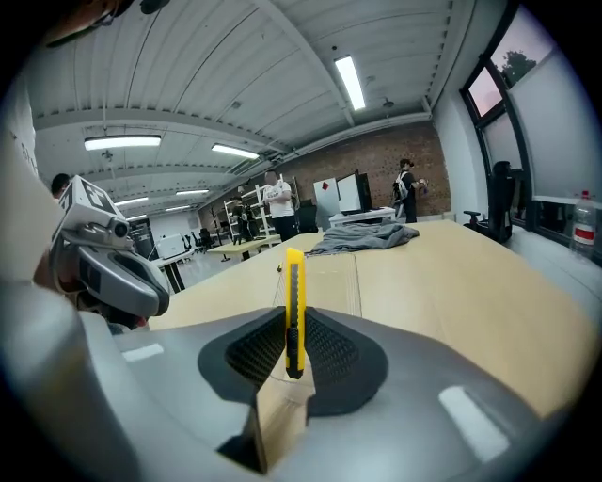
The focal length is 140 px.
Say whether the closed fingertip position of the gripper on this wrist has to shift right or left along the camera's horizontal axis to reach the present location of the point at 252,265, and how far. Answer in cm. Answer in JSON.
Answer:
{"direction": "left", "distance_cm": 19.2}

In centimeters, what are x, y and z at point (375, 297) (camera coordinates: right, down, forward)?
(15.5, 11.3, 25.2)

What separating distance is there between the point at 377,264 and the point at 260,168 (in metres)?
4.901

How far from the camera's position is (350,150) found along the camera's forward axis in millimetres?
3176

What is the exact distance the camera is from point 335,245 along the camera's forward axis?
56.8 centimetres

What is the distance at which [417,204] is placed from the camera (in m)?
2.732

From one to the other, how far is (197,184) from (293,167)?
375.7cm

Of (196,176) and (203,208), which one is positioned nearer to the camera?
(196,176)

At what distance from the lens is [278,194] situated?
2.082m

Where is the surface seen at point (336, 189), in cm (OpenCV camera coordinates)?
(89.0, -116.9, 313.8)

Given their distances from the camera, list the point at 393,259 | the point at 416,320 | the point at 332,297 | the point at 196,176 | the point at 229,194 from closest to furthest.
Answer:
1. the point at 416,320
2. the point at 332,297
3. the point at 393,259
4. the point at 196,176
5. the point at 229,194

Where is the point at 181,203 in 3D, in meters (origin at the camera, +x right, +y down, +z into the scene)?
(-4.806, -1.500, 4.827)

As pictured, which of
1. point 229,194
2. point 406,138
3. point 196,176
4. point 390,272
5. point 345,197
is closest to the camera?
point 390,272

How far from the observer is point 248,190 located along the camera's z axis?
497.7cm

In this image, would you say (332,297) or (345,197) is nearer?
(332,297)

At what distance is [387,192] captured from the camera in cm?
303.0

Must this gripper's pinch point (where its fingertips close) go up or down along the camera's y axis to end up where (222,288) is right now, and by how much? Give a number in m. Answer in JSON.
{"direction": "down", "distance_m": 0.106}

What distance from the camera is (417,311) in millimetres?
182

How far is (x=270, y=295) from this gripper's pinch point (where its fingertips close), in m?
0.265

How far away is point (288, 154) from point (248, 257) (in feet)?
11.023

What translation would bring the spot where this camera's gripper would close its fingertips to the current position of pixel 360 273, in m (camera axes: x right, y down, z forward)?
(0.175, 0.036, 0.251)

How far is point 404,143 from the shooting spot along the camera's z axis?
2467mm

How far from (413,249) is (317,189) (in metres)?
3.239

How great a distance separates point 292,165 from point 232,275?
4389mm

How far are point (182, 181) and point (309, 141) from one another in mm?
4390

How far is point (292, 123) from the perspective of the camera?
8.795ft

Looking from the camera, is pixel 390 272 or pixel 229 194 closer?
pixel 390 272
